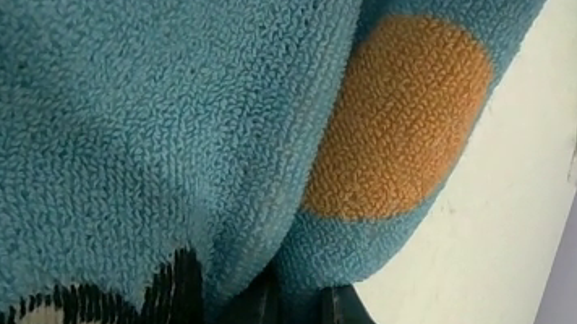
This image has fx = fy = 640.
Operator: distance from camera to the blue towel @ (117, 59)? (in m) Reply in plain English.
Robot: The distance between the lens and the blue towel is 0.092 m.
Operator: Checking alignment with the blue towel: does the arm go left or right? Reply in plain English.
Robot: To reach the blue towel, the hand has to go left.
